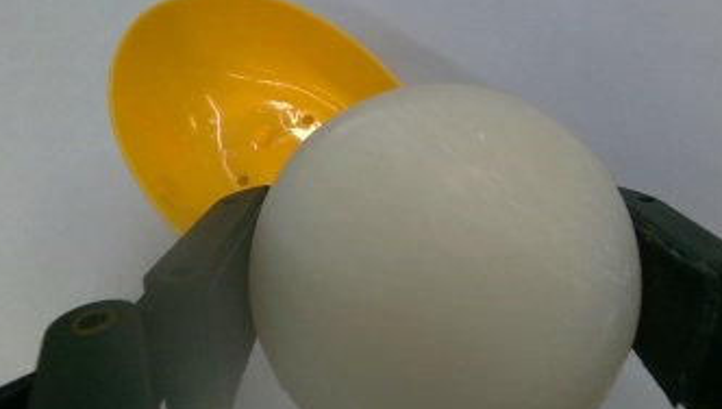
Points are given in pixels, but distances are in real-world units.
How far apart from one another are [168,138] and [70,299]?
92 millimetres

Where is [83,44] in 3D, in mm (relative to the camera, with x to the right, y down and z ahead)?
(-135, -78, 235)

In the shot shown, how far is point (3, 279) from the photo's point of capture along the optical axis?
210mm

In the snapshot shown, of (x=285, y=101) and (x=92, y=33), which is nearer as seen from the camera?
(x=285, y=101)

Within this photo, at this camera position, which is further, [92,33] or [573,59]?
[92,33]

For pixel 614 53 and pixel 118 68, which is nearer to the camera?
pixel 118 68

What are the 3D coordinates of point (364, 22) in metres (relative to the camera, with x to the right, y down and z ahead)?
(0.002, -0.082, 0.211)

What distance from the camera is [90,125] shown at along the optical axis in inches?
8.75

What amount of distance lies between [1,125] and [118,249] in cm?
9.3

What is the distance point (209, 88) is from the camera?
0.558ft

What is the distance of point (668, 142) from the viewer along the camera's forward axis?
0.570ft

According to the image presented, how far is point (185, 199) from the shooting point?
0.509 ft

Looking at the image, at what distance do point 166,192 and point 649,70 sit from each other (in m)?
0.19

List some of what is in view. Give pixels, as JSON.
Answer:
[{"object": "white ball", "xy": [442, 262]}]

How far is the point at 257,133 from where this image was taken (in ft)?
0.56

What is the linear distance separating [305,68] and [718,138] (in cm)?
15.8

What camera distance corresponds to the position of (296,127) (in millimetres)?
171

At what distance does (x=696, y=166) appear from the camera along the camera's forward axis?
170 millimetres
